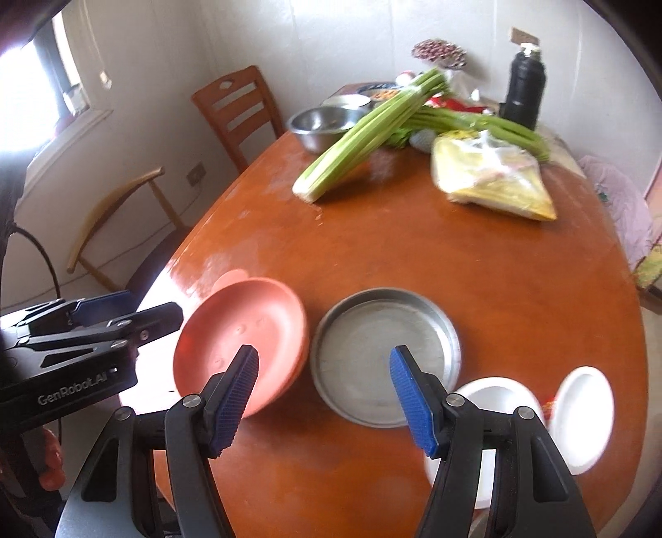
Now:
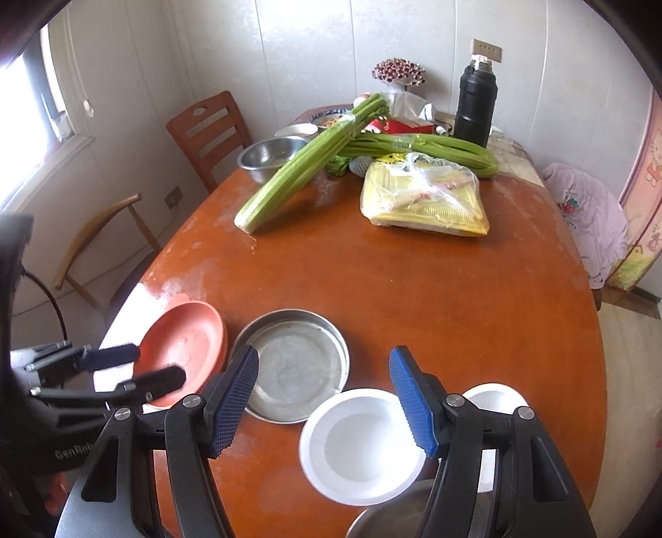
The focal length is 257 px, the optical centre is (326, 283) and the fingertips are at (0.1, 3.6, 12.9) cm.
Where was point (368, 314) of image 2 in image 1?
[461, 296]
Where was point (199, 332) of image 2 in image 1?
[263, 318]
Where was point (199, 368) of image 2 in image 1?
[269, 361]
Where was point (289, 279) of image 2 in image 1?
[369, 254]
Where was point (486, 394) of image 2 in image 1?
[583, 378]
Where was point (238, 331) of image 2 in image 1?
[321, 314]
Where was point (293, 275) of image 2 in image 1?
[372, 250]
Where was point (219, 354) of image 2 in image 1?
[302, 343]
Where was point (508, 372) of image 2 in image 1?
[583, 362]
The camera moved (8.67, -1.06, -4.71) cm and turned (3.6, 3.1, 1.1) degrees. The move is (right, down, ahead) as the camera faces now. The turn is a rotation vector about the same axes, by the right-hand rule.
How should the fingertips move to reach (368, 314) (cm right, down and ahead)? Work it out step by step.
In image 1: (461, 296)
Lens distortion: too large to triangulate
Depth ≈ 31.6 cm
Right of the camera = (x - centre x) · depth / focal length = (368 - 326) · 31.6 / 257 = 5.2 cm
Down from the camera = (y - centre y) · depth / focal length = (314 - 283) · 31.6 / 257 = 3.8 cm
From the fingertips = (right, down, depth) - fingertips = (5.2, 3.8, 31.6) - (0.1, 3.6, 12.9) = (5.1, 0.2, 18.7) cm
If I closed now, would that point be between the fingertips? no
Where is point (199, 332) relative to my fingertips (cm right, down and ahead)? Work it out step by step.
In image 1: (263, 318)
Lens distortion: too large to triangulate
Depth ≈ 30.6 cm
Right of the camera ≈ -16.9 cm
Down from the camera ≈ 6.6 cm
From the fingertips = (right, down, depth) - fingertips = (-16.9, 6.6, 30.6) - (0.1, 3.6, 12.9) = (-17.0, 3.0, 17.7) cm
If I closed now, would that point be between the fingertips? no
